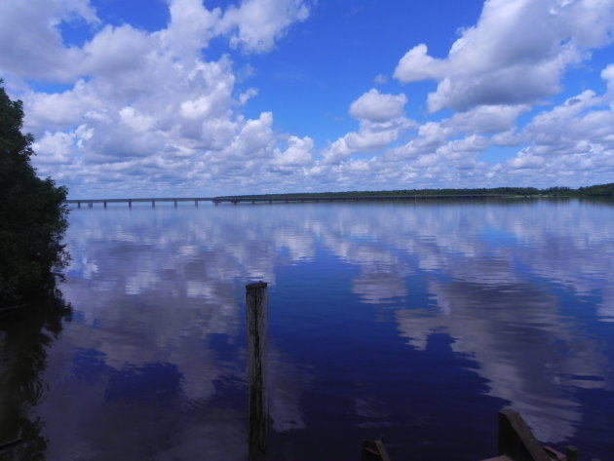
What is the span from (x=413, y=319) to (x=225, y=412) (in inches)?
436

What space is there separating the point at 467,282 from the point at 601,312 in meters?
8.28

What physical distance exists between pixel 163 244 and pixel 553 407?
5189cm

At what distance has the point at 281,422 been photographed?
474 inches

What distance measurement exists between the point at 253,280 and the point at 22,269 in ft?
45.0

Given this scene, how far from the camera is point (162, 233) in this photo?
7594 cm

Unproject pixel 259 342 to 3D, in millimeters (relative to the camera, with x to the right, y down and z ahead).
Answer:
(-1088, 2581, 10188)

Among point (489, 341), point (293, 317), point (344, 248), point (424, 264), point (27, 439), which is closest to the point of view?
point (27, 439)

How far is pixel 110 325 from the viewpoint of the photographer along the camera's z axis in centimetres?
2142

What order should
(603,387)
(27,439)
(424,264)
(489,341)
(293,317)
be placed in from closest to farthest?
(27,439)
(603,387)
(489,341)
(293,317)
(424,264)

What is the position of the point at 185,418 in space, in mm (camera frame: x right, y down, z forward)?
(-3357, 5204, 12242)

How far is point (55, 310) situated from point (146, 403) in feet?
48.5

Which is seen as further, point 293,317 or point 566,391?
point 293,317

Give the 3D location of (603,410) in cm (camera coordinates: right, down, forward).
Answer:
(809, 492, 1206)

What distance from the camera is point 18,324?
2214cm

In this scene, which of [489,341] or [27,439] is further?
[489,341]

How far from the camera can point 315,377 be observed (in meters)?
14.6

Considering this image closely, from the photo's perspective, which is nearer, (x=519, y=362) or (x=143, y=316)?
(x=519, y=362)

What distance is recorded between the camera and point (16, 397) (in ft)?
45.1

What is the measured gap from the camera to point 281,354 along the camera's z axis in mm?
16672

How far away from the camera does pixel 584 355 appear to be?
631 inches

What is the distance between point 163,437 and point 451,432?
7396 mm

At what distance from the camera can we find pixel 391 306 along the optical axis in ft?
75.7
